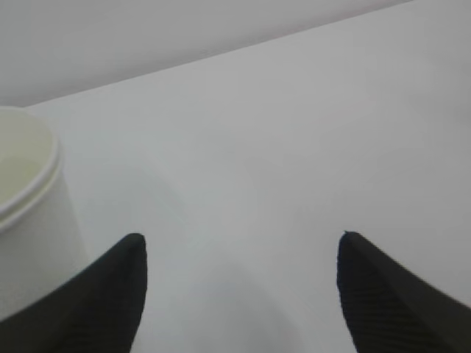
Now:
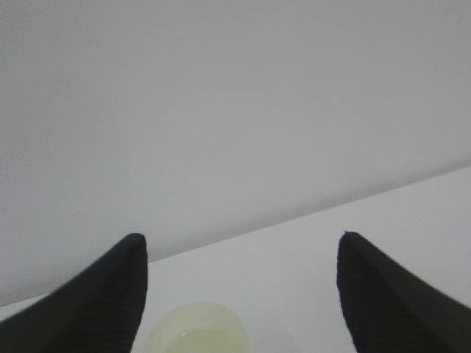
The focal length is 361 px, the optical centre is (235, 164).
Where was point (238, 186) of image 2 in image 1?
[95, 10]
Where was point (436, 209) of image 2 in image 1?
[340, 44]
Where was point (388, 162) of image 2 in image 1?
out of view
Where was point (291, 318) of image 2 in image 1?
[171, 160]
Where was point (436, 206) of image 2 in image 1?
[339, 42]
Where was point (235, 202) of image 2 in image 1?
[95, 36]
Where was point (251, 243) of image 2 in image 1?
[122, 90]
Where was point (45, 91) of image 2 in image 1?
out of view
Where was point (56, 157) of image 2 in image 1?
out of view
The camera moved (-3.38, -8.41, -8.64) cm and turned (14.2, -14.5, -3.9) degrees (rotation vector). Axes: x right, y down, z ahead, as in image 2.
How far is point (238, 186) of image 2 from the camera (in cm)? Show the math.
Match in image 1: (95, 10)
Lens distortion: small
Corrected for the turn = (95, 10) rotated by (-14.2, 14.5, 3.9) degrees = (205, 108)
Shift in y = 108 - 186 = -78 px
Pixels from centre = 108 - 164 = -56 px
Depth = (focal length × move down - pixels from centre × move ahead) / shift = (361 × (-8.41) - (-56) × (-8.64)) / (-78) = (-3036.01 - 483.84) / (-78) = -3519.85 / (-78) = 45.1 cm
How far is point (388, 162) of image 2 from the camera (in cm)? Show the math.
Match in image 1: out of view, so can't triangulate
Depth by eye ≈ 53.0 cm
